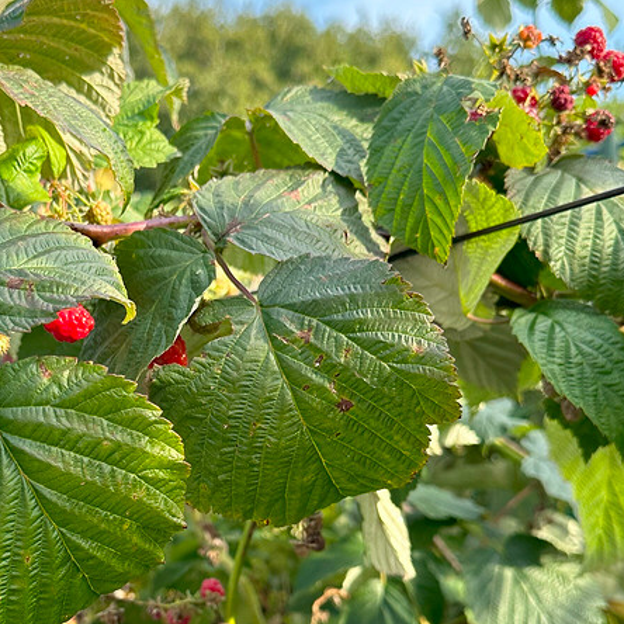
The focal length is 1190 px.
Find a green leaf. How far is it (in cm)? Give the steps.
Location: (311, 391)
Edges: (190, 481), (426, 312)
Span in the image = sqrt((426 - 190)^2 + (481 - 312)^2) = 290 px
True span: about 7.9 cm
Distance = focal length * true span / span in the image = 1190 * 7.9 / 290 = 32.4 cm
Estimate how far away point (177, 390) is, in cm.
33.1
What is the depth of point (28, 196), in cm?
36.9
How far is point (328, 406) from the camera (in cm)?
32.4
